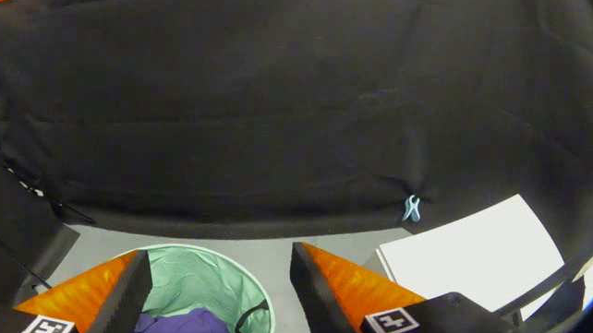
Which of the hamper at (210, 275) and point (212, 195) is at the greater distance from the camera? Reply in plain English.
Between the hamper at (210, 275) and point (212, 195), the greater distance from the camera belongs to point (212, 195).
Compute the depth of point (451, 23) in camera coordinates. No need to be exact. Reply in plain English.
The distance between the camera and point (451, 23) comes out to 0.74 m.
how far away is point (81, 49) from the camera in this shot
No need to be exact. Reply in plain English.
Along the camera's viewing axis, point (81, 49) is 0.49 m out.
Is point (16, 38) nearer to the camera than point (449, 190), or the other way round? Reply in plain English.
Looking at point (449, 190) and point (16, 38), the camera sits closer to point (16, 38).
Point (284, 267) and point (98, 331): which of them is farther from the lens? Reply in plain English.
Of point (284, 267) and point (98, 331), the more remote from the camera is point (284, 267).
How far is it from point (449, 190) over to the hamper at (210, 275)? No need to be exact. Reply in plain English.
The 3D distance between point (449, 190) and the hamper at (210, 275) comes to 1.21 m.
